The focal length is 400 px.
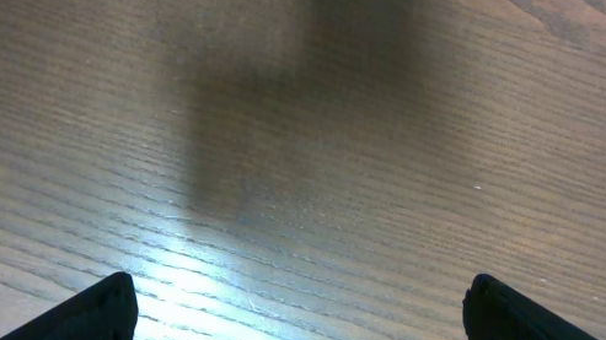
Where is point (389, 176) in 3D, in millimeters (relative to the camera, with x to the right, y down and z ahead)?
(41, 3, 191)

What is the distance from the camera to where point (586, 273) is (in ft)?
0.68

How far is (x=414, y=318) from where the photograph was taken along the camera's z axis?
19.7 centimetres

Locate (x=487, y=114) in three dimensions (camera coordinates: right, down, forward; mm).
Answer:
(91, -27, 197)

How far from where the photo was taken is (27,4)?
165 millimetres

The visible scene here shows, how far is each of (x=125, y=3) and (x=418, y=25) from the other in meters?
0.14

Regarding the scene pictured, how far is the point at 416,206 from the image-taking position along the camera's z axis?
0.19 metres

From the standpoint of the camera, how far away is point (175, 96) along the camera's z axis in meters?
0.17

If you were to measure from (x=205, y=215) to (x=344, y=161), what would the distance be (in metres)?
0.07

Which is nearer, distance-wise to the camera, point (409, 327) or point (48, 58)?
point (48, 58)

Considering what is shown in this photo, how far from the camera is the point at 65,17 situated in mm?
167

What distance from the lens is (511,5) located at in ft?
0.64

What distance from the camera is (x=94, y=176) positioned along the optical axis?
172 millimetres

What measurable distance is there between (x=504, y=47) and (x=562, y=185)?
7.7 cm

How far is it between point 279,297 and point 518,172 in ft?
0.43

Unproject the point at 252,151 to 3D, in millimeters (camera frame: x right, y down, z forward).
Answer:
(-23, -9, 182)

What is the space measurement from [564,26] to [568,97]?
3.6 cm

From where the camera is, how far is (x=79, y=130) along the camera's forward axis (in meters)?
0.17

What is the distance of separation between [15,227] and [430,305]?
0.19 m

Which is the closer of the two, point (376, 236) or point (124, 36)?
point (124, 36)

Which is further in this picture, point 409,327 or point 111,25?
point 409,327
